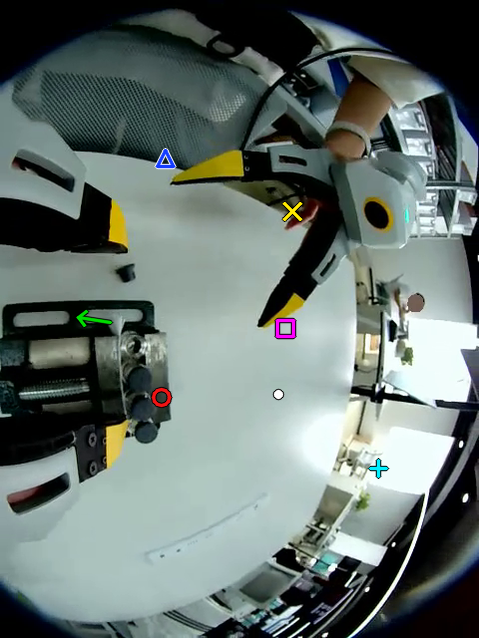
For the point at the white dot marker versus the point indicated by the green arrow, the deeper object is the point at the white dot marker.
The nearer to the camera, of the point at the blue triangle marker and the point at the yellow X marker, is the point at the blue triangle marker.
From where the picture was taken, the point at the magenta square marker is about 35.4 centimeters away.
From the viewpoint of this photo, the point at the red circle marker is 17.1 centimeters away.
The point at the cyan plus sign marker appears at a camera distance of 286.3 centimeters.
